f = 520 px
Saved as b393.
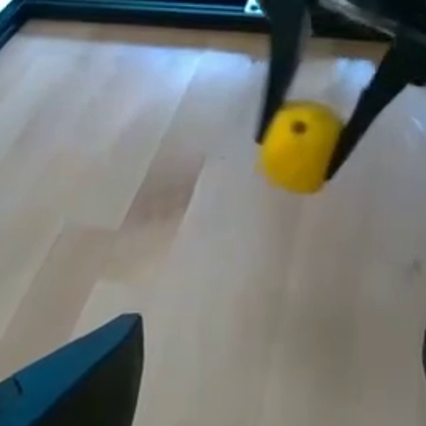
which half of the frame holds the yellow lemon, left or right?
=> right
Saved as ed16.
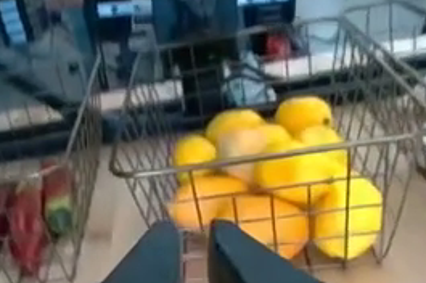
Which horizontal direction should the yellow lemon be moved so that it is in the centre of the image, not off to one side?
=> left
